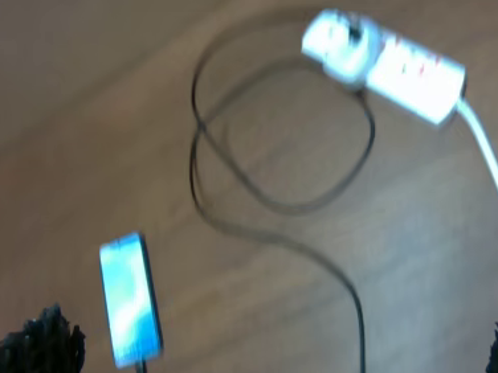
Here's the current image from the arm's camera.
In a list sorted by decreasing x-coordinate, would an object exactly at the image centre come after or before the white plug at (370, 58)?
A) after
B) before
A
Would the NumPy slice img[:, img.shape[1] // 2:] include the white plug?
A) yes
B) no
A
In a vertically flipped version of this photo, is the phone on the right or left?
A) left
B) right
A
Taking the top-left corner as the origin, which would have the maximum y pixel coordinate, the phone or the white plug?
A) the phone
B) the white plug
A
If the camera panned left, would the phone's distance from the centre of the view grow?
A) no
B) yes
A
